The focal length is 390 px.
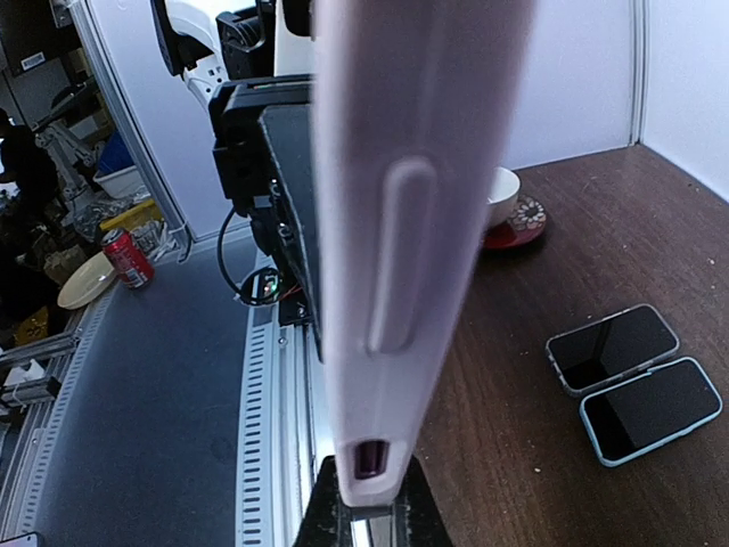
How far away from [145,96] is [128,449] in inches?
22.06

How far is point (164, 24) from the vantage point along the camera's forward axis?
325 millimetres

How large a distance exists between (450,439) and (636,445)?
0.177 m

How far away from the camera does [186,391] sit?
1.446ft

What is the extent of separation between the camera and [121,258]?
598 mm

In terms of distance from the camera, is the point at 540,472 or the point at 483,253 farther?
the point at 483,253

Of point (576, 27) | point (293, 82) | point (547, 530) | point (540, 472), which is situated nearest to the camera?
point (293, 82)

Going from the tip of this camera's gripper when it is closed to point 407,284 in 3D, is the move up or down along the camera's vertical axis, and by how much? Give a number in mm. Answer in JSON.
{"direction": "up", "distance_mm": 53}

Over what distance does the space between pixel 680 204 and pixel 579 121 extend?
0.296 m

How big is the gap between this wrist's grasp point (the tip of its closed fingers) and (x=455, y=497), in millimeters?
254

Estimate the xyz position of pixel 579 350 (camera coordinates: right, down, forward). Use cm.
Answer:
(21.9, 8.3, 36.0)

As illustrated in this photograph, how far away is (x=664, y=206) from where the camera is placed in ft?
1.665

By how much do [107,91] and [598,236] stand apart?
830mm

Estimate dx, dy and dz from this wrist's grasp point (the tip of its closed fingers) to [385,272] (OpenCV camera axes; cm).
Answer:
(0.0, -5.4, -4.8)

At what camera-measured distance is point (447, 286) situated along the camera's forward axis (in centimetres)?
4.6

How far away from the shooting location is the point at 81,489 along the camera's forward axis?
0.340 meters

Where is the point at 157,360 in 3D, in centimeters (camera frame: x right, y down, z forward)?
(-30.9, 13.0, 49.4)

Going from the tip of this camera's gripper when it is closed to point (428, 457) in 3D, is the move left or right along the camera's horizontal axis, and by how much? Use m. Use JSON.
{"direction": "right", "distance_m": 0.052}

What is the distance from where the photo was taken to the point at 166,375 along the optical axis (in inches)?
18.43

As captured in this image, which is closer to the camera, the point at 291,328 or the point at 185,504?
the point at 185,504

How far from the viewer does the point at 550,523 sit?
0.249 meters

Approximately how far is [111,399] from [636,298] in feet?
2.367

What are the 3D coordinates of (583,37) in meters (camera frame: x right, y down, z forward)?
(0.420, -0.460, 0.584)

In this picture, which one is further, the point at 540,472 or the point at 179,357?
the point at 179,357

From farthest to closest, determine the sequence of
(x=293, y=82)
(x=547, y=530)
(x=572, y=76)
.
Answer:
(x=572, y=76) → (x=547, y=530) → (x=293, y=82)

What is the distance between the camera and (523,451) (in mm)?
307

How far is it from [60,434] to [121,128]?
0.522m
